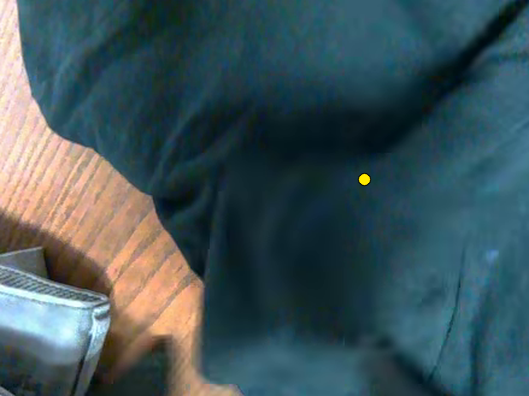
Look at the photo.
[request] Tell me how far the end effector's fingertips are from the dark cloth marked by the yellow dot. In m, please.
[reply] Around 0.074 metres to the dark cloth marked by the yellow dot.
